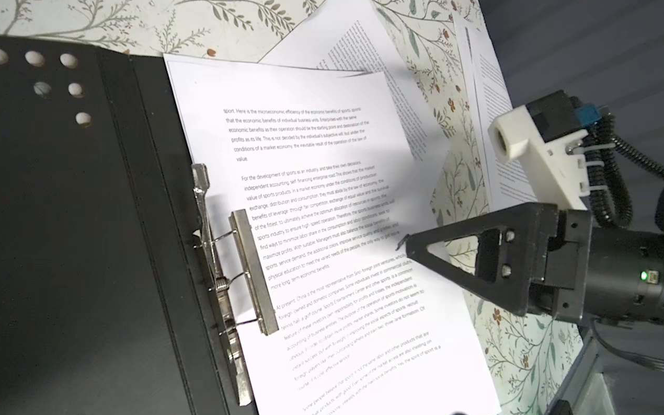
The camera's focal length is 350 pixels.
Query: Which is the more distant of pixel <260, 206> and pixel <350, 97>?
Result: pixel <350, 97>
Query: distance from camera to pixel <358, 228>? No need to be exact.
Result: 30 cm
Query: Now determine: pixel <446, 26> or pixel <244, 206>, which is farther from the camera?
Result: pixel <446, 26>
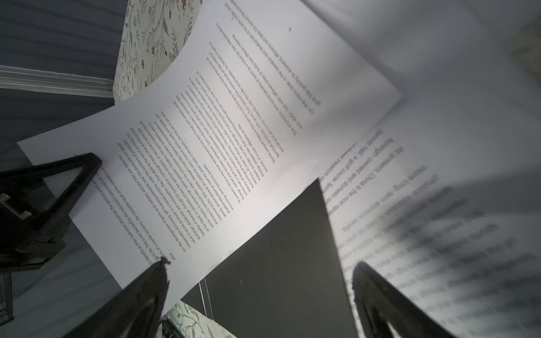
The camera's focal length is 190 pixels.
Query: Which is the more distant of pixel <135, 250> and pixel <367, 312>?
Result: pixel <135, 250>
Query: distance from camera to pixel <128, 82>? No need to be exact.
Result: 50 cm
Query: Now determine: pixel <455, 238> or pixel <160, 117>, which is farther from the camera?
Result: pixel <160, 117>
